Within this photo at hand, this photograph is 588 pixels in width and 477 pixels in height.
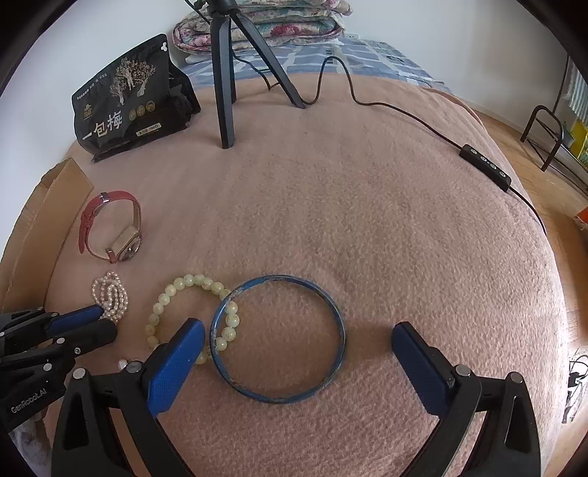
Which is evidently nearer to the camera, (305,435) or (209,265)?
(305,435)

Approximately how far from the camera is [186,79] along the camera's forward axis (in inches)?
8.66

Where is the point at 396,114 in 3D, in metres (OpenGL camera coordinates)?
(0.128, 0.178, -0.226)

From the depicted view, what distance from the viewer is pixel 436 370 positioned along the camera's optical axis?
6.3cm

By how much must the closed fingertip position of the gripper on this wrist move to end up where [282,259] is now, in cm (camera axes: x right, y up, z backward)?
(-0.9, 3.3, -0.8)

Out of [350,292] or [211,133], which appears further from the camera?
[211,133]

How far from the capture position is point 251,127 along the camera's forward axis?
228mm

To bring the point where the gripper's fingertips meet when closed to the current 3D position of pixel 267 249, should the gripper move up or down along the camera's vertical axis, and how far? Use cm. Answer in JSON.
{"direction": "up", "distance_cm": 4.0}

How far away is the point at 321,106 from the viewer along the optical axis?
0.243 m

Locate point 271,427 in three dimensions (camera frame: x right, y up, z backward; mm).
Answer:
(-13, -89, -91)

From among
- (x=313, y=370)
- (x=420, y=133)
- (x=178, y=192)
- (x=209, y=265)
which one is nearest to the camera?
(x=313, y=370)

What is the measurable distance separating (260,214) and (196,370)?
0.363 feet

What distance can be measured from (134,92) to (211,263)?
0.968ft

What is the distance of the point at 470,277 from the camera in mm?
118

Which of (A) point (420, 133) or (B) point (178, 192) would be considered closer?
(B) point (178, 192)

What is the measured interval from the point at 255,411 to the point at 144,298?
106 millimetres

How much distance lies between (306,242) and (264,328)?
0.058 metres

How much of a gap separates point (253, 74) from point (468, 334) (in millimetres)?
582

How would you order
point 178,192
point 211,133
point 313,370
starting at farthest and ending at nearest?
point 211,133 → point 178,192 → point 313,370

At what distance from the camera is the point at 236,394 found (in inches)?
3.94

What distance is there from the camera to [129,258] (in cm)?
14.9

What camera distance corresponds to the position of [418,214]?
0.145 meters

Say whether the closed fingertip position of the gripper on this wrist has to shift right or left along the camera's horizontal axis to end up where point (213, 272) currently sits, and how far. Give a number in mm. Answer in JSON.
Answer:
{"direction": "left", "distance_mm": 53}

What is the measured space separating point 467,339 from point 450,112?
33.6 cm

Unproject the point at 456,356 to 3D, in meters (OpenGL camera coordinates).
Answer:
(0.093, -0.059, -0.097)

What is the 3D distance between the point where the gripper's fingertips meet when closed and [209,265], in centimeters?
6.5

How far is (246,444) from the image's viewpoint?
0.281 feet
